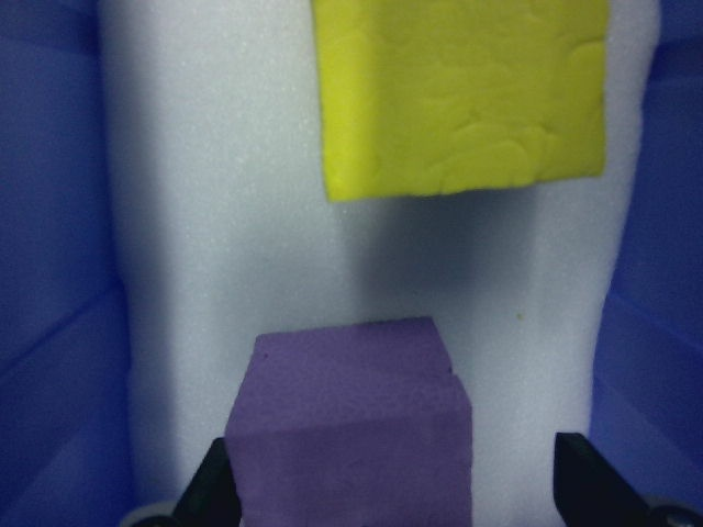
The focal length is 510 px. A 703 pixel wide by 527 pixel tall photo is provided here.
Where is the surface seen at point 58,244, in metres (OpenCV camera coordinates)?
(-0.080, -0.005, 0.137)

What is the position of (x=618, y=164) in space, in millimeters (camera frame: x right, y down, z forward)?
(87, -33, 167)

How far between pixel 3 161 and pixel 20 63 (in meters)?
0.025

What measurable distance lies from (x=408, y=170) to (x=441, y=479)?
78 mm

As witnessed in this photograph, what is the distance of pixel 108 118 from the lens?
0.157 m

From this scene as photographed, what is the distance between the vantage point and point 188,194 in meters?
0.164

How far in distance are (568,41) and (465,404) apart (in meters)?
0.084

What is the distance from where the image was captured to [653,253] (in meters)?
0.159

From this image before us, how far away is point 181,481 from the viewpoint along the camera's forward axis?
0.624 ft

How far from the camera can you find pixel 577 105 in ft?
0.339

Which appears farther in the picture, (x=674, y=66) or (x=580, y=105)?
(x=674, y=66)

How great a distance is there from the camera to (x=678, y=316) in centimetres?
14.7

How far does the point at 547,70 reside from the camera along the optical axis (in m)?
0.101

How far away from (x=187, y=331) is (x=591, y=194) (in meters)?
0.144

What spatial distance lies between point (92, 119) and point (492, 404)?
6.51 inches

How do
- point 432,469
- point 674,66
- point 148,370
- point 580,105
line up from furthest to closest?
1. point 148,370
2. point 674,66
3. point 432,469
4. point 580,105

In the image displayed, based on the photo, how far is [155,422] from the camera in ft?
0.602

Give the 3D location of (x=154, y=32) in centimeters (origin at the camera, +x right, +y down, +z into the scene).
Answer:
(-6.0, -6.9, 15.1)

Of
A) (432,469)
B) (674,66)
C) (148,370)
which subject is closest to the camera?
(432,469)

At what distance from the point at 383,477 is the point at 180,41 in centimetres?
13.7

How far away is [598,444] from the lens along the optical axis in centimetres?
18.7

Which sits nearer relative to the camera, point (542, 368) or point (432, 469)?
point (432, 469)

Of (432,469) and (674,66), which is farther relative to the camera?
(674,66)
